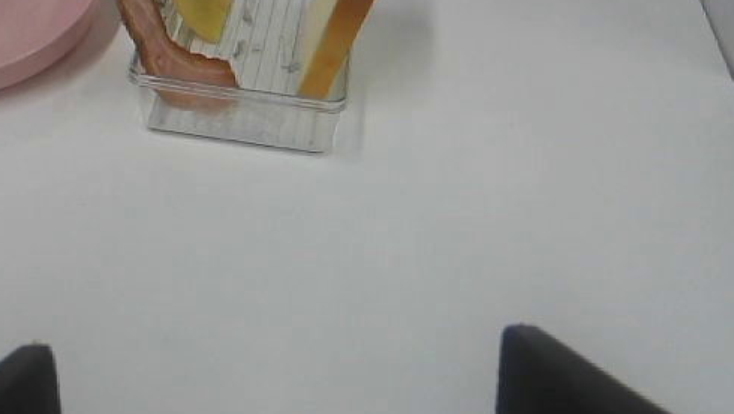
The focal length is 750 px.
<question>Please report the distance between the fingertips and the bacon strip.</question>
<answer>37 centimeters.</answer>
